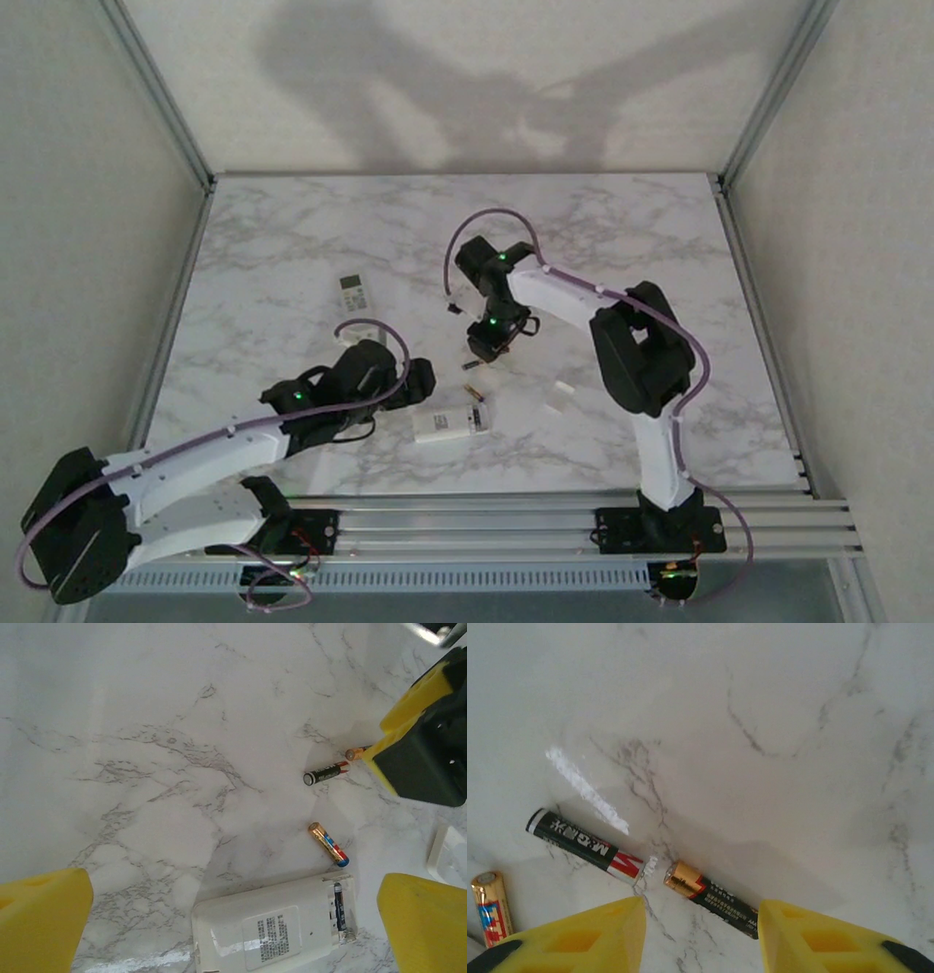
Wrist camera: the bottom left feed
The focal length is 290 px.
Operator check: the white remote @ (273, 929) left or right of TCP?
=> right
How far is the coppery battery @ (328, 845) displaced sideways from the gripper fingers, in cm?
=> right: 7.0
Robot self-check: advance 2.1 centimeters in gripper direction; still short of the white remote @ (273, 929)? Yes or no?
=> Yes
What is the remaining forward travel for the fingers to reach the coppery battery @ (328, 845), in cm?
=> 10.3
